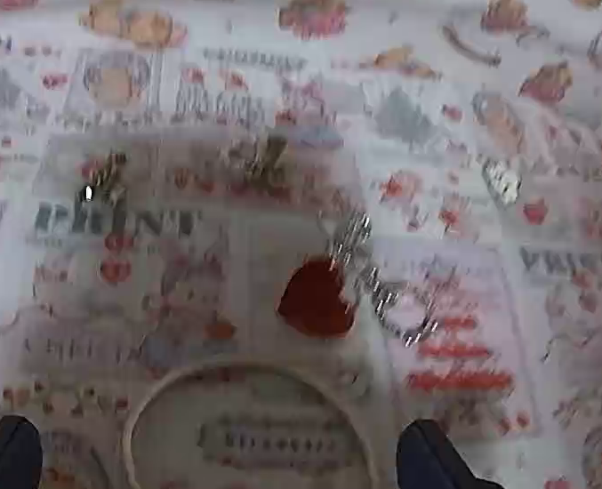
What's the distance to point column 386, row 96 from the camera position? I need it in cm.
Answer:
23.6
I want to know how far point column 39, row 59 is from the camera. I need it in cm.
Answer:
20.8
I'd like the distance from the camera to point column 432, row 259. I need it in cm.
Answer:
18.9
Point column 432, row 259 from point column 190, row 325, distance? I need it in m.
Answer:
0.088
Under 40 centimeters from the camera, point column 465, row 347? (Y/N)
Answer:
Y
